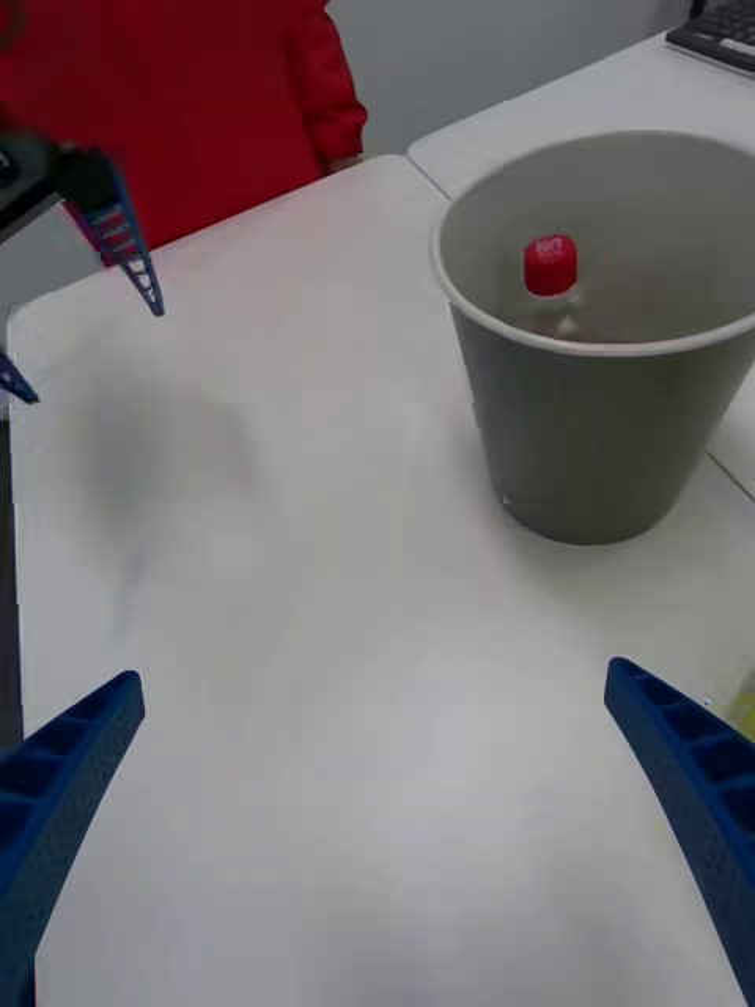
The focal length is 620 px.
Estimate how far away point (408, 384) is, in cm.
62.3
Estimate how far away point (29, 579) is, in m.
0.558
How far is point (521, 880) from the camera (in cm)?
37.1
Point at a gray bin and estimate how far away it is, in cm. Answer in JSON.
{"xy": [607, 441], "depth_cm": 35.7}
